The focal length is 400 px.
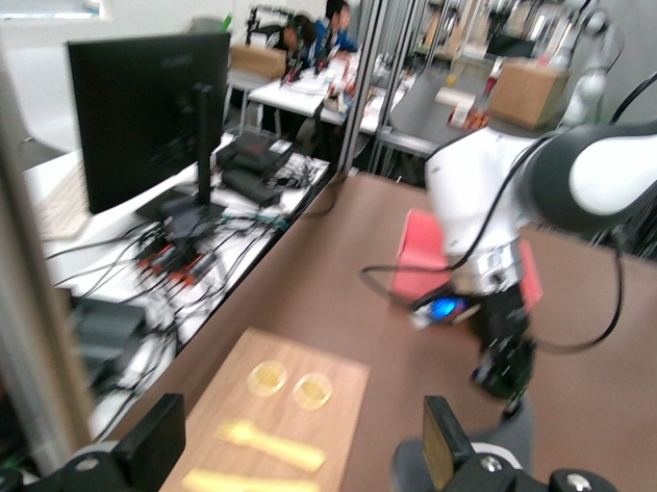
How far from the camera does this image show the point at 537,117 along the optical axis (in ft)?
8.84

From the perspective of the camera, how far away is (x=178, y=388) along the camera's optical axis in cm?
64.6

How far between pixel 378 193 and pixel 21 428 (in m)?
1.19

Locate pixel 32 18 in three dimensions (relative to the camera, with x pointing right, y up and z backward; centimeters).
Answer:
(-147.6, 113.8, -202.7)

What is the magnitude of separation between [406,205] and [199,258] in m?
0.76

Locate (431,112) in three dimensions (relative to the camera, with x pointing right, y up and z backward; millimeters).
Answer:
(654, 847, -2559)

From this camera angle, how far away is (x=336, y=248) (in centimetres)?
108.7

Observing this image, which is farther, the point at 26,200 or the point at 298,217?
the point at 298,217

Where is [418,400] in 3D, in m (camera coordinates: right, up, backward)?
(0.161, -0.280, -0.722)

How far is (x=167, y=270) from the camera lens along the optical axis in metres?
0.85

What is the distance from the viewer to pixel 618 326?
1039mm

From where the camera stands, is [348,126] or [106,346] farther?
[348,126]

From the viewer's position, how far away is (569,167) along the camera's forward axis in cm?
39.7

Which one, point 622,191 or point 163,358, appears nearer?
point 622,191

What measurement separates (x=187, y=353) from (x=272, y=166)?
0.76 metres

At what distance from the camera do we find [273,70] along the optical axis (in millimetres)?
2507

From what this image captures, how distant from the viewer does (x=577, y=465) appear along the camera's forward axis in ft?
2.22

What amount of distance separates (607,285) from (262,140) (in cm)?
121.8

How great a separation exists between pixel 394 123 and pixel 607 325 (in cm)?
148.8

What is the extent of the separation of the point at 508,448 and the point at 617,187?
1.242 ft

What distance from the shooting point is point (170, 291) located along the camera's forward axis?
821 mm

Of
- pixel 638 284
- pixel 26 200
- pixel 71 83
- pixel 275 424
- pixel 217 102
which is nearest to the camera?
pixel 26 200

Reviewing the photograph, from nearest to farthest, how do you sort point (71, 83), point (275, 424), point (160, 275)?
point (275, 424), point (71, 83), point (160, 275)
